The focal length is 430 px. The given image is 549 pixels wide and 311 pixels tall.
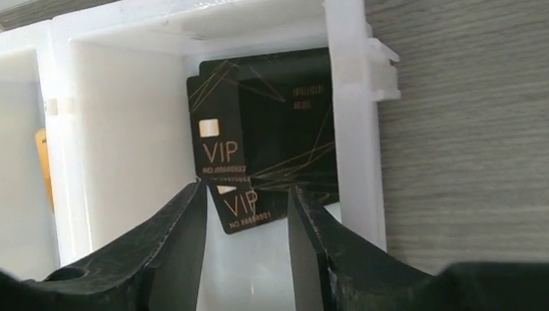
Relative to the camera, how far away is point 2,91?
25.0cm

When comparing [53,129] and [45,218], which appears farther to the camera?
[45,218]

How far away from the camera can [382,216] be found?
5.36 inches

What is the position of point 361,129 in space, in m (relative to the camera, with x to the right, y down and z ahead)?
(0.024, -0.007, 0.125)

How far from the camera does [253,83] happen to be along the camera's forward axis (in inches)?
8.29

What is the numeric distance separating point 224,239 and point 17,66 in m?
0.137

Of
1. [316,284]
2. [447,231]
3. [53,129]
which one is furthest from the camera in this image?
[447,231]

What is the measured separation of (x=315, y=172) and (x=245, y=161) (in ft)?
0.116

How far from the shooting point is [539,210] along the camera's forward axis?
179 mm

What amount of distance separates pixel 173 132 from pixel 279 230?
7.2 cm

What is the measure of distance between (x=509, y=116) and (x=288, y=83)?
9.4 centimetres

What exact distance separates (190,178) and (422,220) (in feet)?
0.378

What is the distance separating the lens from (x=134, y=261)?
8.2cm

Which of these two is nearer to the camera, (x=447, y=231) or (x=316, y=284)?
(x=316, y=284)

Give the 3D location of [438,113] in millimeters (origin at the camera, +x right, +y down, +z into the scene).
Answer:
(69, -18, 188)

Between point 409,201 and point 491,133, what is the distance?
0.044m

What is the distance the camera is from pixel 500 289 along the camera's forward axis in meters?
0.034

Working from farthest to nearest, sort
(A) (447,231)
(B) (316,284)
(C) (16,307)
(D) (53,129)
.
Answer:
(A) (447,231) > (D) (53,129) > (B) (316,284) > (C) (16,307)

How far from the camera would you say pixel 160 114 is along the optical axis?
0.204 m

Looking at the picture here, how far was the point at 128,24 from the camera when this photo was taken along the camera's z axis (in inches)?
5.93

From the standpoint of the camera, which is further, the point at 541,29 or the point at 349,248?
the point at 541,29

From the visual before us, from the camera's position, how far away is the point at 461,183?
188mm

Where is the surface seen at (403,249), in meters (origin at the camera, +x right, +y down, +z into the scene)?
(0.058, 0.042, 0.200)
